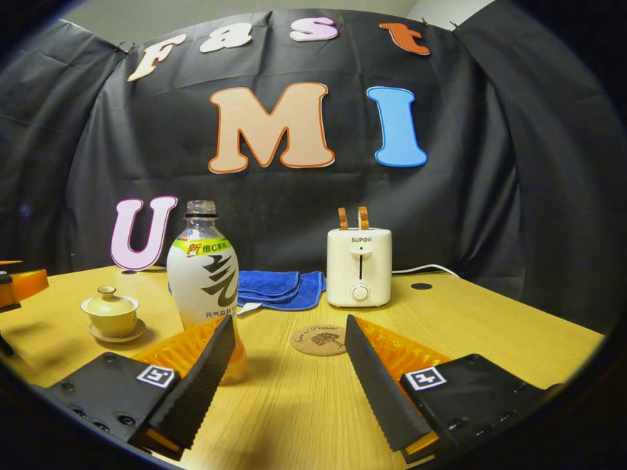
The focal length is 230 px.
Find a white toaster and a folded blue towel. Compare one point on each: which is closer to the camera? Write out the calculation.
White toaster: pixel (359, 266), depth ≈ 41.5 cm
Folded blue towel: pixel (275, 287), depth ≈ 52.1 cm
Compare the depths: 41.5 < 52.1
Closer to the camera: white toaster
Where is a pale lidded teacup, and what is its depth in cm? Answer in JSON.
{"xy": [111, 313], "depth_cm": 20.3}
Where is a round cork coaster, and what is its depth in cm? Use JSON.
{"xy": [319, 340], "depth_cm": 29.8}
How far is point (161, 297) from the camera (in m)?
0.453
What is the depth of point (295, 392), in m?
0.179
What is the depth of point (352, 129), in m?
0.704
